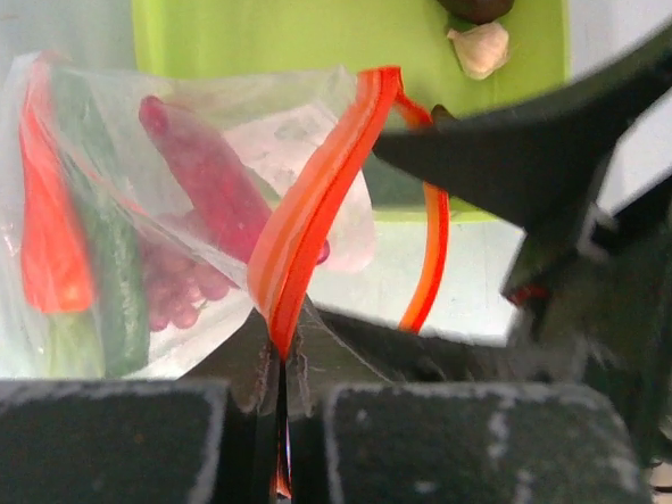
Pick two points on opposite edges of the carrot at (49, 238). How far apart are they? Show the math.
True size ≈ 12.8 cm
Edges: (24, 103), (63, 312)
Size in pixels = sqrt((63 - 24)^2 + (312 - 103)^2) = 213 px
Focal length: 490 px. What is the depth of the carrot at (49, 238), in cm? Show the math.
Depth = focal length * true size / size in pixels = 490 * 12.8 / 213 = 29.4 cm
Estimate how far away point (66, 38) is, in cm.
32.4
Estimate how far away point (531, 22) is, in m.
0.44
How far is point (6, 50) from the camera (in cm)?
31.0
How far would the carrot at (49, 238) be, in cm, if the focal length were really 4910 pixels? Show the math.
Depth = focal length * true size / size in pixels = 4910 * 12.8 / 213 = 295.1 cm
